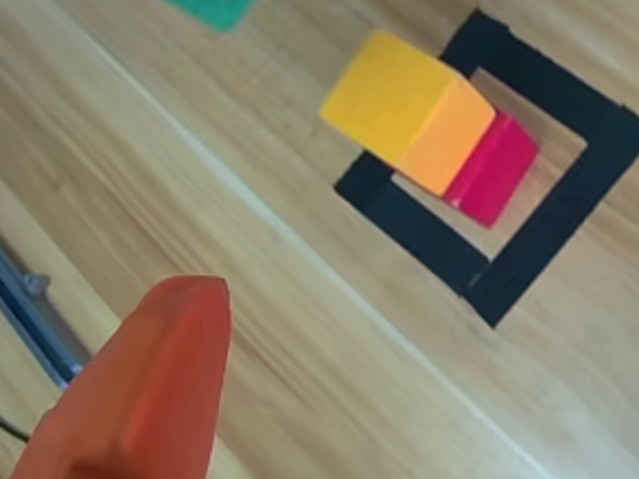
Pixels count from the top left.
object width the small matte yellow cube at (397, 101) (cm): 5.2
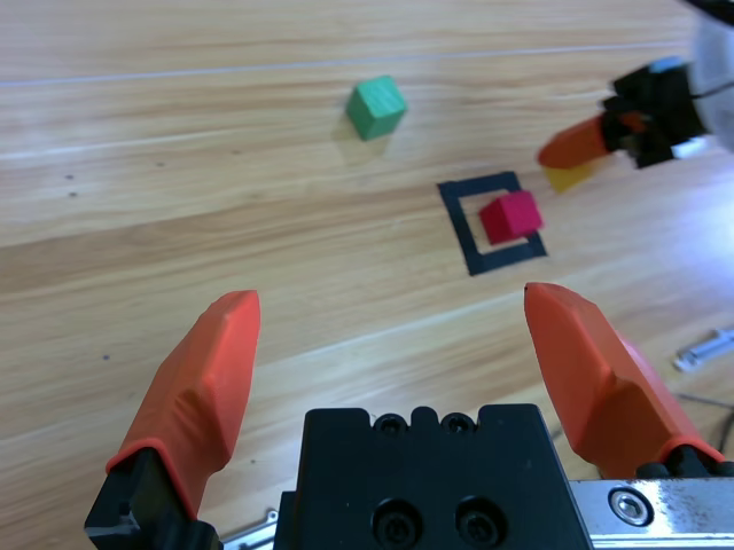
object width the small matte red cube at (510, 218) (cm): 5.4
